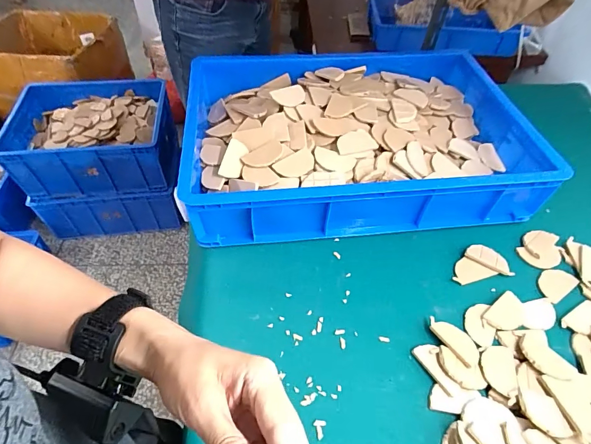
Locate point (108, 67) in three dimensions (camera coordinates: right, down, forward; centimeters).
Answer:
(-82.7, -68.2, 161.8)

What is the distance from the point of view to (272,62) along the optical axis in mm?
778

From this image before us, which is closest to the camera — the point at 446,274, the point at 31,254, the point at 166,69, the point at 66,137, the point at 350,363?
the point at 31,254

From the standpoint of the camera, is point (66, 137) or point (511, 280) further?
point (66, 137)

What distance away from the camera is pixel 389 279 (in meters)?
0.57

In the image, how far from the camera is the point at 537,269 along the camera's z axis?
594 mm

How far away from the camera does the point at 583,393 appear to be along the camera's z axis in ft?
1.50

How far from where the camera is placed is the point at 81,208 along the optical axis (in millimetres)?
1403

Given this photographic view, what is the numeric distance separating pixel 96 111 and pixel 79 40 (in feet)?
2.69

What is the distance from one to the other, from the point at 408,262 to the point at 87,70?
1.66 metres

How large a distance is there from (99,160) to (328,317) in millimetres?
1093

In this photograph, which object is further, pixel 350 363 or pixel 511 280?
pixel 511 280

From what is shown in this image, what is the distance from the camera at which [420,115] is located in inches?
28.52

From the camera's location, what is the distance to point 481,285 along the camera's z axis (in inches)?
22.44

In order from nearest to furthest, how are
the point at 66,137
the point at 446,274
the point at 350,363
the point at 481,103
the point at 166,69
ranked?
the point at 350,363 < the point at 446,274 < the point at 481,103 < the point at 66,137 < the point at 166,69

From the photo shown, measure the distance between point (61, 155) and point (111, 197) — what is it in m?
0.22

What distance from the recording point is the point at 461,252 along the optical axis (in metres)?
0.60

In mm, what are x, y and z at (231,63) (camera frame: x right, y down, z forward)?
(-136, -334, 774)

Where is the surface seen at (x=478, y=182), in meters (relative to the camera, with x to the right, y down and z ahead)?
(0.276, -0.060, 0.552)

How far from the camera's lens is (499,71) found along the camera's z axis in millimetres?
1150

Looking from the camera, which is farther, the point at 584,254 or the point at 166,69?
the point at 166,69

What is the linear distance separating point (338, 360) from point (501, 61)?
108.6 cm

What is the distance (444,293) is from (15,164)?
1396 millimetres
